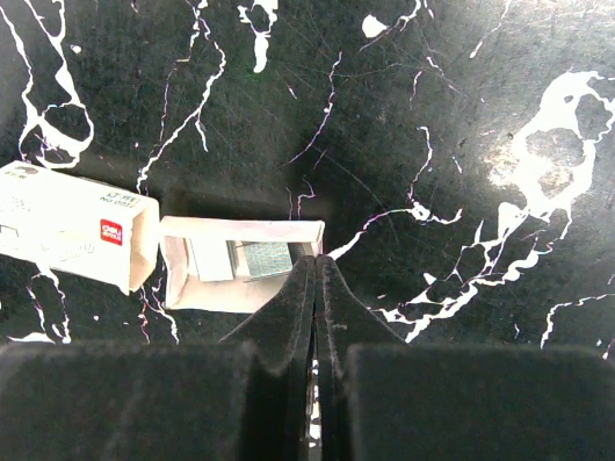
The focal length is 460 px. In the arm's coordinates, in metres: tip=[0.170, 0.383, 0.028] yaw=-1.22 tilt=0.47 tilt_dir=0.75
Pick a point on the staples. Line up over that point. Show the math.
Staples: at (260, 261)
Going straight down, the gripper lands at: (322, 253)
Offset right in the picture ~ -0.022 m
Offset up in the picture ~ -0.004 m
Picture right, in the arm's axes = (cos(yaw), sin(yaw)) = (cos(-1.22), sin(-1.22)) = (0.344, -0.939)
Picture up, in the arm's axes = (-sin(yaw), cos(yaw)) = (0.939, 0.344)
Move = offset right * picture right + offset up * picture up = -0.022 * (0.344, -0.939) + (-0.004) * (0.939, 0.344) = (-0.011, 0.019) m
Target = tip + move = (0.170, 0.383) + (-0.011, 0.019) = (0.159, 0.402) m
Distance to move = sqrt((-0.011)**2 + 0.019**2) = 0.022 m
Lined up already (within 0.02 m)? 0.022 >= 0.02, so no
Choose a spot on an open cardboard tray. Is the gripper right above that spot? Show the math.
Open cardboard tray: at (228, 295)
Going straight down, the gripper lands at: (322, 253)
Offset right in the picture ~ -0.032 m
Offset up in the picture ~ -0.015 m
Picture right, in the arm's axes = (cos(yaw), sin(yaw)) = (cos(-1.22), sin(-1.22)) = (0.344, -0.939)
Picture up, in the arm's axes = (-sin(yaw), cos(yaw)) = (0.939, 0.344)
Move = offset right * picture right + offset up * picture up = -0.032 * (0.344, -0.939) + (-0.015) * (0.939, 0.344) = (-0.025, 0.025) m
Target = tip + move = (0.170, 0.383) + (-0.025, 0.025) = (0.145, 0.408) m
Distance to move = sqrt((-0.025)**2 + 0.025**2) = 0.035 m
Lined up (within 0.02 m)? 0.035 >= 0.02, so no
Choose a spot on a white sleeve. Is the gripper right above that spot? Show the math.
White sleeve: at (65, 225)
Going straight down, the gripper lands at: (322, 253)
Offset right in the picture ~ -0.083 m
Offset up in the picture ~ 0.012 m
Picture right, in the arm's axes = (cos(yaw), sin(yaw)) = (cos(-1.22), sin(-1.22)) = (0.344, -0.939)
Picture up, in the arm's axes = (-sin(yaw), cos(yaw)) = (0.939, 0.344)
Move = offset right * picture right + offset up * picture up = -0.083 * (0.344, -0.939) + 0.012 * (0.939, 0.344) = (-0.017, 0.082) m
Target = tip + move = (0.170, 0.383) + (-0.017, 0.082) = (0.153, 0.465) m
Distance to move = sqrt((-0.017)**2 + 0.082**2) = 0.084 m
Lined up (within 0.02 m)? 0.084 >= 0.02, so no
